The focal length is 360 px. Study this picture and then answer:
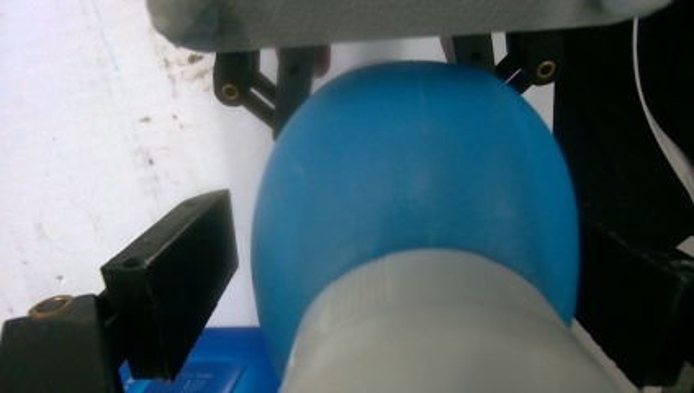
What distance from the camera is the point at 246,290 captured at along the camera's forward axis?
11.77 inches

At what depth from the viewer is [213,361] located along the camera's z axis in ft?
0.888

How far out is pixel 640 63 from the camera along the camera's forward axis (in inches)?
12.11

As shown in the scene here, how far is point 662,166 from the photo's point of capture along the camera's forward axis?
1.045ft

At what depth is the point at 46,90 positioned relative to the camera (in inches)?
10.32

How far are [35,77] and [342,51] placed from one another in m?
0.228

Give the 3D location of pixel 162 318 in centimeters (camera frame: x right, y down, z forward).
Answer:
(-3.6, 2.4, 6.9)

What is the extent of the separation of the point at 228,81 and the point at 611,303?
0.113 meters

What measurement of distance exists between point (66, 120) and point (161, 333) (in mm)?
279

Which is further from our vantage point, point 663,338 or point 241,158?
point 241,158

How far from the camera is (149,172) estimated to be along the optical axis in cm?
27.5

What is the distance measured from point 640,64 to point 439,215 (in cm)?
35.6

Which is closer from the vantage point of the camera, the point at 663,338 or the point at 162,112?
the point at 663,338

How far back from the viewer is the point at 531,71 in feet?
0.348

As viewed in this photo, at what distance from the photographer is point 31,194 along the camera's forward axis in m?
0.290

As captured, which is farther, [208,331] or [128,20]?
[208,331]

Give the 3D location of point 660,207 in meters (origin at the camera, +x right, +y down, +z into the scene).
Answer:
(0.293, 0.010, 0.330)

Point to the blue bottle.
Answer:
(410, 179)
